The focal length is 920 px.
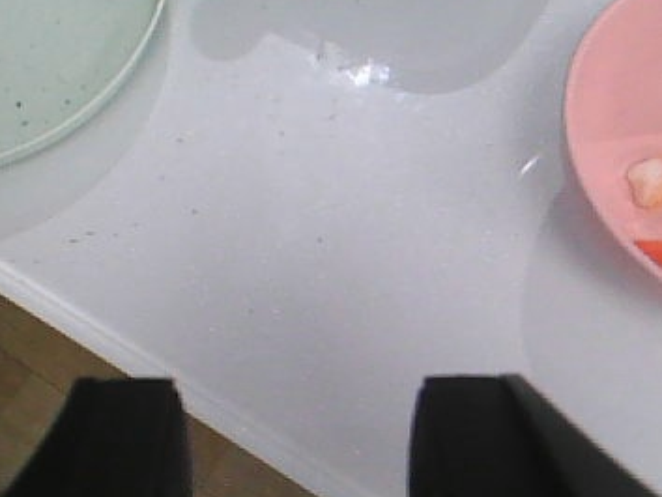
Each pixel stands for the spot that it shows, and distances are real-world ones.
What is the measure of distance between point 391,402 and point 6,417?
909 mm

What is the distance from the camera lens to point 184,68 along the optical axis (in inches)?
14.41

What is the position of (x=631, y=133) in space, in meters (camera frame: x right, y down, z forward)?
(0.110, -0.043, 0.345)

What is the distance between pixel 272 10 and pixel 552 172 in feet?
0.429

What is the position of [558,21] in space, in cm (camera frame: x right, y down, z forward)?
(9.3, -9.3, 37.9)

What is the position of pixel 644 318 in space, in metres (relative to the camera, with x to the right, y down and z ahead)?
(0.111, 0.024, 0.337)

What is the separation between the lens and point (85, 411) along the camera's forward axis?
10.1cm

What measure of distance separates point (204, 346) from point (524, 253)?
122 millimetres

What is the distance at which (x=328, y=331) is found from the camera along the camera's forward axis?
1.087ft

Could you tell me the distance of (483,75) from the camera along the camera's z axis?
14.53 inches

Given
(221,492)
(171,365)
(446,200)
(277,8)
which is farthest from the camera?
(221,492)

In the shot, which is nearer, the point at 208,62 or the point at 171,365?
the point at 171,365

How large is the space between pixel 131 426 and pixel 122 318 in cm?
23.9

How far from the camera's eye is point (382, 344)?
330 mm

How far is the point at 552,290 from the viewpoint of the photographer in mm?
339

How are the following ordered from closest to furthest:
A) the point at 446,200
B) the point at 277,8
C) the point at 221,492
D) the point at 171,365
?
the point at 171,365, the point at 446,200, the point at 277,8, the point at 221,492

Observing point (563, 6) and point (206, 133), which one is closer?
point (206, 133)

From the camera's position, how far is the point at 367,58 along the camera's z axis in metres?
0.370

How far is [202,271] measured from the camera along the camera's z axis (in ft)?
1.106

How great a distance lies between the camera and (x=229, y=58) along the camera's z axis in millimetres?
368

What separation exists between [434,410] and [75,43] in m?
0.300

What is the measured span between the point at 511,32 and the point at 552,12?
20 millimetres
